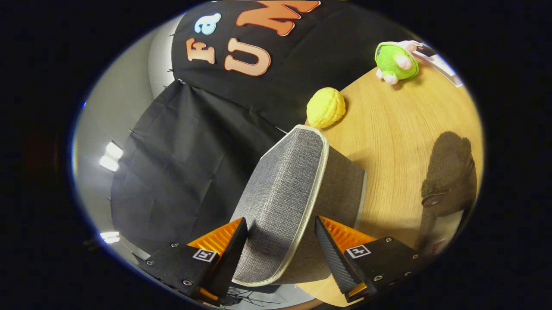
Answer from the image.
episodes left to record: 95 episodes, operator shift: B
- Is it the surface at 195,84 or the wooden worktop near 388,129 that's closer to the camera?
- The wooden worktop near 388,129.
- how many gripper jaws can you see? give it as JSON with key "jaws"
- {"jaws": 2}
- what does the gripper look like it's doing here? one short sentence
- It seems to be gripping or handling a grey fabric box by its side.
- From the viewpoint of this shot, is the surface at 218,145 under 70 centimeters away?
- No.
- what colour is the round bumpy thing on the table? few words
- bright yellow
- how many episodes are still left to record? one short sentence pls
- There are 95 episodes left to record.
